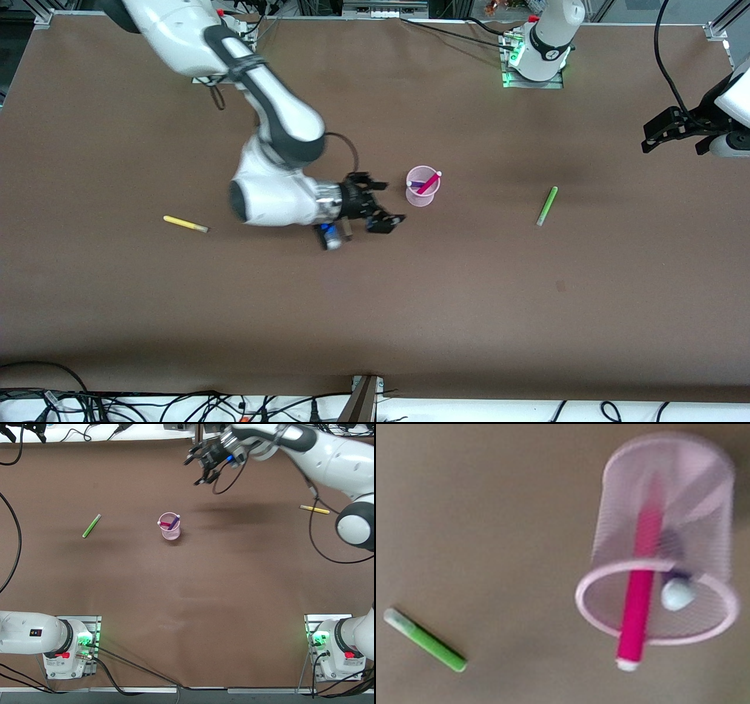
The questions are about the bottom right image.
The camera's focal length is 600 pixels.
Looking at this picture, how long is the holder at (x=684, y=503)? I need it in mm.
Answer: 125 millimetres, roughly.
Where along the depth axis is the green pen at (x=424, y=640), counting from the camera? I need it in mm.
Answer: That's 632 millimetres.
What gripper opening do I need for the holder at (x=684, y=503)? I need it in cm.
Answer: Somewhere near 7.2 centimetres.
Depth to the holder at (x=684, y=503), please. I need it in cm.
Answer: That's 32.2 centimetres.
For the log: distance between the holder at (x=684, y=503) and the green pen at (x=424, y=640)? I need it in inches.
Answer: About 14.8 inches apart.
